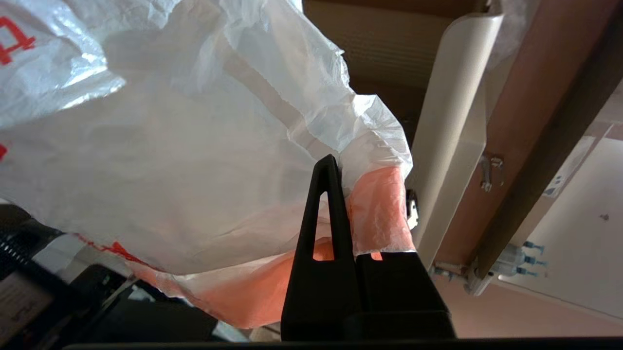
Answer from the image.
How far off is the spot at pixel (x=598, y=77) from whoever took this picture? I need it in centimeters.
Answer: 71.3 centimeters
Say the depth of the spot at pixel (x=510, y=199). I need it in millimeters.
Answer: 999 millimeters
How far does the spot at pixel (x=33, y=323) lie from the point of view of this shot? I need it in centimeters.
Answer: 45.6 centimeters
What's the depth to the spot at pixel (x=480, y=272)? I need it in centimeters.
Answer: 114.7 centimeters
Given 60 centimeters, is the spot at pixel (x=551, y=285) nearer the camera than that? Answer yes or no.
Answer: No
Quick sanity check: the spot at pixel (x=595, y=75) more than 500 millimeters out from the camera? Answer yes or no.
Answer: Yes
